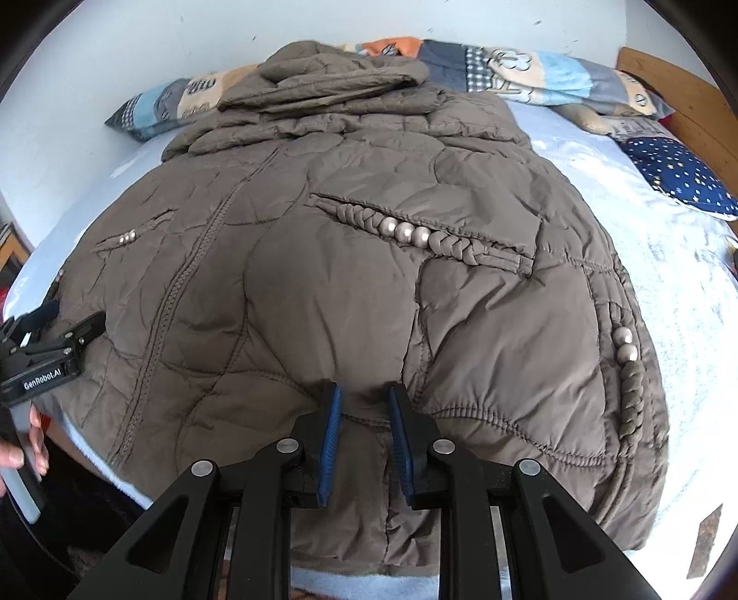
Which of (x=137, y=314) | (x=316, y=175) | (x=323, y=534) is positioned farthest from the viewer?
(x=316, y=175)

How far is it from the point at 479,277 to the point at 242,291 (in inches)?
4.54

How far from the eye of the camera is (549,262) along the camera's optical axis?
12.3 centimetres

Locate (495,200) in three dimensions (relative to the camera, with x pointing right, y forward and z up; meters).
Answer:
(0.079, 0.147, 0.070)

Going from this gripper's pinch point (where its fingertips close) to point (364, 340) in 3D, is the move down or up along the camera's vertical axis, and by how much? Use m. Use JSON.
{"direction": "up", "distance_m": 0.027}

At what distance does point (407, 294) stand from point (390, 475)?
0.076 meters

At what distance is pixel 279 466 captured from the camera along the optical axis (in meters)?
0.065

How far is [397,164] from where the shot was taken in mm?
184

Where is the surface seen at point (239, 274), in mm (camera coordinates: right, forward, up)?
(-66, 136, 22)

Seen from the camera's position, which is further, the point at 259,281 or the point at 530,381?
the point at 259,281

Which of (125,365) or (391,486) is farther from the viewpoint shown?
(125,365)

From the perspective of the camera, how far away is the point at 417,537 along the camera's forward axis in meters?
0.083

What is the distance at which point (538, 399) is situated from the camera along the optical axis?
0.094m

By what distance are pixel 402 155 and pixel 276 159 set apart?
0.359 ft

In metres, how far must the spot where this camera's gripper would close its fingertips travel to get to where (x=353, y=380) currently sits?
0.023

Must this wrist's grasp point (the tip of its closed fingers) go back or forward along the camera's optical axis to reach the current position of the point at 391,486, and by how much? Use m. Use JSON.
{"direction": "back", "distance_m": 0.037}

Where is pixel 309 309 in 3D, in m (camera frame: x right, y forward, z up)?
(-0.024, 0.119, 0.003)

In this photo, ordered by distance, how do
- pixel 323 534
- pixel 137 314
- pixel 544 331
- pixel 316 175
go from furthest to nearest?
pixel 316 175, pixel 137 314, pixel 544 331, pixel 323 534

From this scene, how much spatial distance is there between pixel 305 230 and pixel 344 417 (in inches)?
3.91

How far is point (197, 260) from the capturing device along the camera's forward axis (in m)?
0.144

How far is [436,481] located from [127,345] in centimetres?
16.9

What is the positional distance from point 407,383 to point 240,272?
0.330 ft

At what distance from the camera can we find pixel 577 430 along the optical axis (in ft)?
0.283

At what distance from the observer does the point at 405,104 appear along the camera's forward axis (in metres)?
0.229

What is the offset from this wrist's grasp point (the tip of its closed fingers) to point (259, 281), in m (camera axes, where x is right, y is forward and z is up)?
(-0.052, 0.000, 0.054)

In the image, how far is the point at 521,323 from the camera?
108mm

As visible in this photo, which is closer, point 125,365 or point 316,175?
point 125,365
